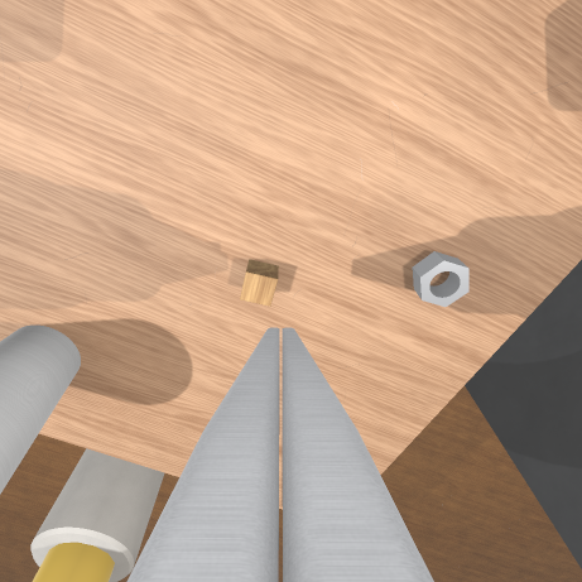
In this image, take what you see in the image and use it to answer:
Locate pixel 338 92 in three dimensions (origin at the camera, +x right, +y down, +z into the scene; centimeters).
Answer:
(2.3, -9.4, 15.9)

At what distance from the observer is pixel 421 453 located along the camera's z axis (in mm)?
1412

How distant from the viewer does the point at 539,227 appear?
0.193m

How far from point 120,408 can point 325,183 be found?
0.215 m

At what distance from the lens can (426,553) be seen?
1.749 m

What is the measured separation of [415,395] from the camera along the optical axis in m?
0.252

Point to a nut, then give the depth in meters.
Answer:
[445,289], 0.204 meters

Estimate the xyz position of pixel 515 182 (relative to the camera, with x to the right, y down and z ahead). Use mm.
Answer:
(116, -57, 181)

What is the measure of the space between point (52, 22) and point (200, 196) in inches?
3.82

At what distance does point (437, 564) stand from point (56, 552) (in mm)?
2060

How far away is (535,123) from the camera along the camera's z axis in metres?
0.167

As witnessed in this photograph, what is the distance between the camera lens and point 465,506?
1575 mm

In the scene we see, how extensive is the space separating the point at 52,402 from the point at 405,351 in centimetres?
21.7

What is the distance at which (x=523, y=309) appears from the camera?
0.718 ft

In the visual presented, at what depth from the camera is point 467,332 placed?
0.227m

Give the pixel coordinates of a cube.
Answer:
(259,283)
